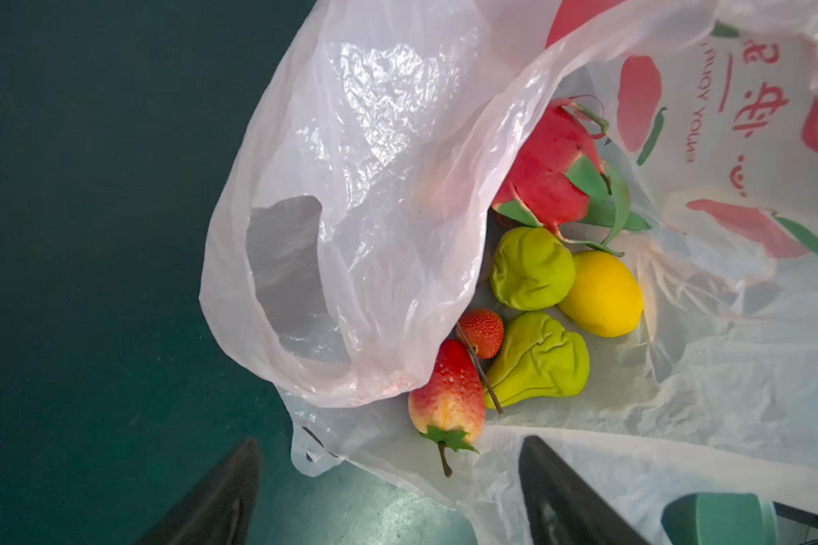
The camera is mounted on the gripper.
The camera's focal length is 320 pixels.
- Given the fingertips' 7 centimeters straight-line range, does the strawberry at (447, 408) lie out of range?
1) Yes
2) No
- 1) Yes
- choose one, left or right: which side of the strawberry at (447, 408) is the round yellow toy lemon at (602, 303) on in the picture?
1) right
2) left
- 1) right
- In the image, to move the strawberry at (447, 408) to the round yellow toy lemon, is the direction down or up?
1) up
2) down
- 1) up
